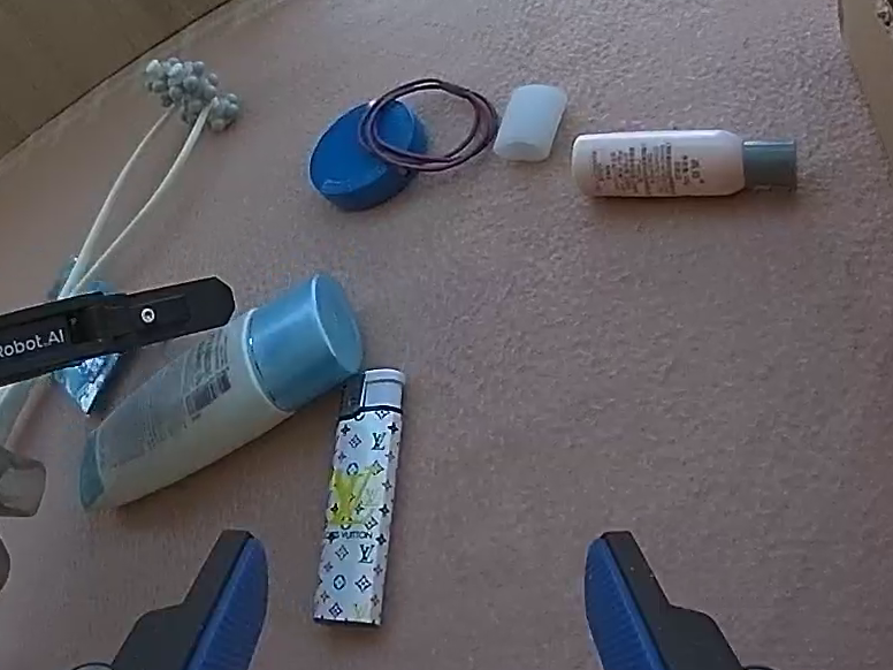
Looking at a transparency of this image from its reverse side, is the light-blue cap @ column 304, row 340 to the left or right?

Right

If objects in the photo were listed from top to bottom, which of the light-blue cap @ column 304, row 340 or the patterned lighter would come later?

The patterned lighter

